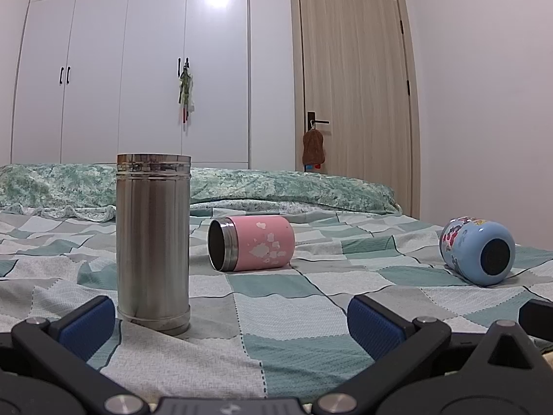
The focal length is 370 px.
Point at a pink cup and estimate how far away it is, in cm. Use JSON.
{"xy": [251, 242], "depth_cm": 50.3}
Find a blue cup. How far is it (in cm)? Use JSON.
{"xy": [477, 244], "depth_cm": 36.6}
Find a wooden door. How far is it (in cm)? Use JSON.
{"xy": [354, 92], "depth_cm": 231.2}
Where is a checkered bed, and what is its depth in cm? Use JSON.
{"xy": [283, 347], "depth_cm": 24.6}
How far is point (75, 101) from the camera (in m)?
2.267
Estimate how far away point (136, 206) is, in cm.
27.5
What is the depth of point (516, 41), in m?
1.266
